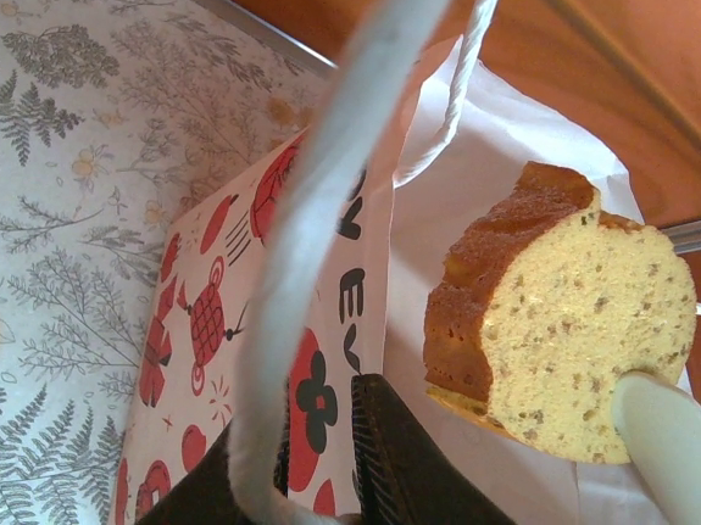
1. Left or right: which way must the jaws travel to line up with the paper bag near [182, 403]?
left
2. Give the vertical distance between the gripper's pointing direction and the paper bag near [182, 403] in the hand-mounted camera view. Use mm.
down: 110mm
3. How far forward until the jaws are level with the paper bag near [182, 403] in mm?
102mm
